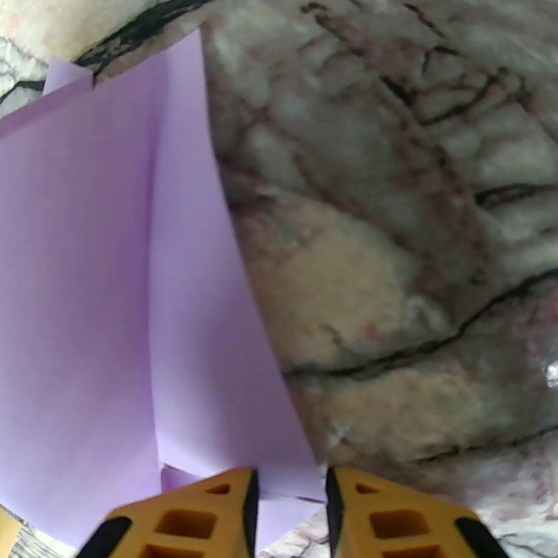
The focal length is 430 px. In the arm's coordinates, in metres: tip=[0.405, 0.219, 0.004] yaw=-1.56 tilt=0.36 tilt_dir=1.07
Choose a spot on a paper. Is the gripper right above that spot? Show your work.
Paper: at (101, 346)
Going straight down, the gripper lands at: (309, 450)
Error right in the picture: about -0.048 m
Error up in the picture: about 0.024 m
Picture right, in the arm's axes = (cos(yaw), sin(yaw)) = (cos(-1.56), sin(-1.56)) = (0.011, -1.000)
Picture up, in the arm's axes = (-sin(yaw), cos(yaw)) = (1.000, 0.011)
Move = error right * picture right + error up * picture up = -0.048 * (0.011, -1.000) + 0.024 * (1.000, 0.011) = (0.023, 0.048) m
Target = tip + move = (0.405, 0.219) + (0.023, 0.048) = (0.428, 0.267) m
Length of the move = sqrt(0.023^2 + 0.048^2) = 0.053 m
Lined up (within 0.02 m)? 0.053 >= 0.02, so no
